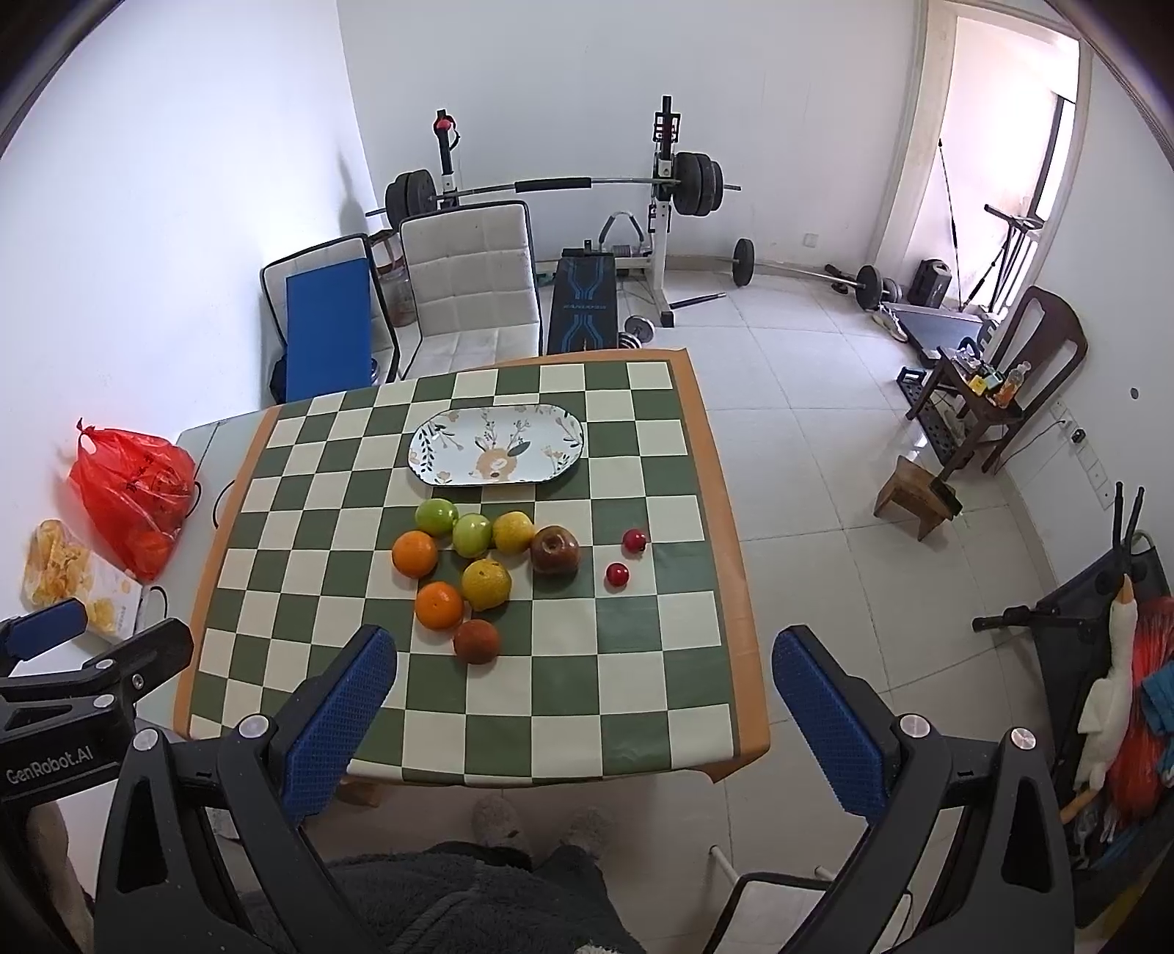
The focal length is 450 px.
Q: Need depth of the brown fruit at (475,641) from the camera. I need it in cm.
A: 50.5 centimeters.
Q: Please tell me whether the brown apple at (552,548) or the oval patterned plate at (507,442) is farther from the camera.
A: The oval patterned plate.
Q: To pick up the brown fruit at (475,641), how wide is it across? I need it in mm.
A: 56 millimeters.
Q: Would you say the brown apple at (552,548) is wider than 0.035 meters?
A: Yes.
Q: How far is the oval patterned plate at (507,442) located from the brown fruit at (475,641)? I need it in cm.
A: 34.0 centimeters.
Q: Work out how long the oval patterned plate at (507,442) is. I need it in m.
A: 0.284 meters.
